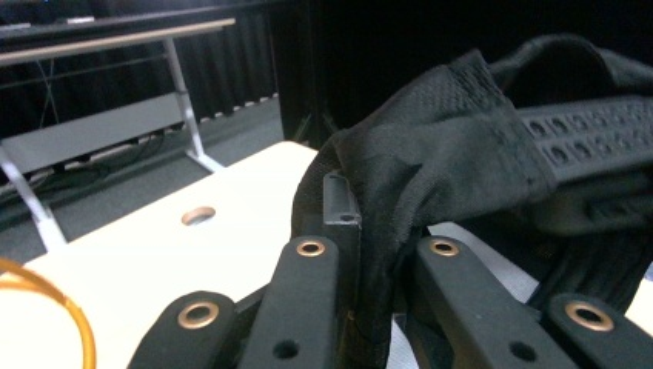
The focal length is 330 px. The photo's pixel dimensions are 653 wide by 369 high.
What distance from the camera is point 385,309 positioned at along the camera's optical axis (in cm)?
8.2

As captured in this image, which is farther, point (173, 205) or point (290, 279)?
point (173, 205)

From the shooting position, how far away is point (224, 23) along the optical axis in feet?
4.166

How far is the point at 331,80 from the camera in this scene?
1519mm

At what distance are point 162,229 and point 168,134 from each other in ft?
6.236

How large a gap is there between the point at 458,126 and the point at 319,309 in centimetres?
6.4

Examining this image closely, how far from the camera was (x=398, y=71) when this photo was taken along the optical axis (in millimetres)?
1301

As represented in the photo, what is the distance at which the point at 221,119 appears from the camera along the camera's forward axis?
2387 millimetres

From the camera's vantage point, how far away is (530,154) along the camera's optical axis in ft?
0.296

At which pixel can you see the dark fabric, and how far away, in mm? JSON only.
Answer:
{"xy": [430, 162], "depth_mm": 87}

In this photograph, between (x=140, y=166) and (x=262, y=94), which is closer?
(x=140, y=166)

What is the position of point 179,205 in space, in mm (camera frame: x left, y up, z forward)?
(222, -32, 506)

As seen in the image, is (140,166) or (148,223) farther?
(140,166)

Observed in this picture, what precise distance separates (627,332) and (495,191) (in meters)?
0.041

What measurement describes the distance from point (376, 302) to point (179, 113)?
1.839m

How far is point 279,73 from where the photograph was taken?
149.4 cm

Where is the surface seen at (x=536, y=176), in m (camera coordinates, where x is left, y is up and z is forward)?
(-0.057, 0.002, 0.089)

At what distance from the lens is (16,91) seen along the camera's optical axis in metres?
1.455
